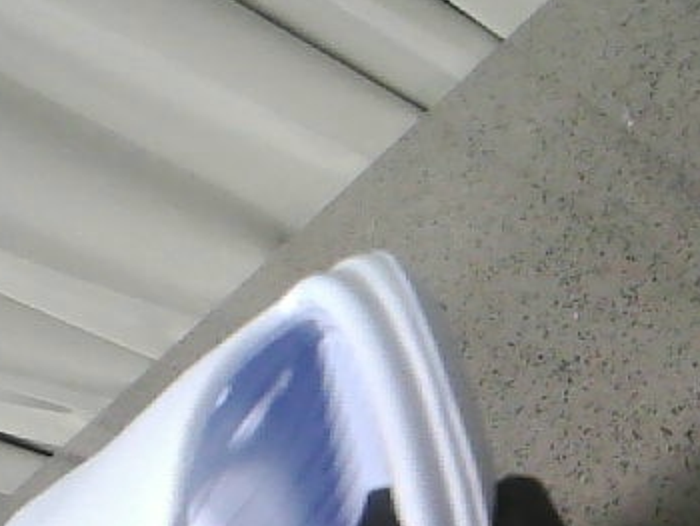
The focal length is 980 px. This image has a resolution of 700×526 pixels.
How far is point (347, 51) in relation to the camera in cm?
62.6

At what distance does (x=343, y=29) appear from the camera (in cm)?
60.9

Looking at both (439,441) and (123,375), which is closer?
(439,441)

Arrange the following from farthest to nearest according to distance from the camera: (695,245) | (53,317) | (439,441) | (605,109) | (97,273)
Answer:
1. (53,317)
2. (97,273)
3. (605,109)
4. (695,245)
5. (439,441)

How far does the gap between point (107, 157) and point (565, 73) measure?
0.35 m

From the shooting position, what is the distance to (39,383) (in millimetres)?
899

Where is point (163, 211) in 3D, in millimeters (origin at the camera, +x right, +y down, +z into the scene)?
(-136, -38, 741)

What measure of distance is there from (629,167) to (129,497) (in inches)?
12.15

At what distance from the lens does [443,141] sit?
0.61 metres

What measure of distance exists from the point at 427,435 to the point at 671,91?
1.201 feet

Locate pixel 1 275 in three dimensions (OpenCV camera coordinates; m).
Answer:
(-0.264, 0.010, 0.787)

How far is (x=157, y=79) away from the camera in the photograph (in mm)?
649

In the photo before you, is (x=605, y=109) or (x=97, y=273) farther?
(x=97, y=273)

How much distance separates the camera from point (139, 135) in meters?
0.72

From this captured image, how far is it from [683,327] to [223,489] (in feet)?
0.75

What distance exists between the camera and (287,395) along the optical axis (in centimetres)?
19.3

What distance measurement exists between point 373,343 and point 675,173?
0.31 meters

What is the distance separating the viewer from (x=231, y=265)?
30.54 inches

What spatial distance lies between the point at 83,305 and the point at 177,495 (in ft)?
2.13

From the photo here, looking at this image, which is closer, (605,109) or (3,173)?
(605,109)

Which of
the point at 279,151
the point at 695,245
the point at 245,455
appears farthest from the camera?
the point at 279,151

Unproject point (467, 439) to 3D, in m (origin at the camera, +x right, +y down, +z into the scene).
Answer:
(0.013, 0.020, 0.109)

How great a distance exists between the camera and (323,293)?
5.97 inches
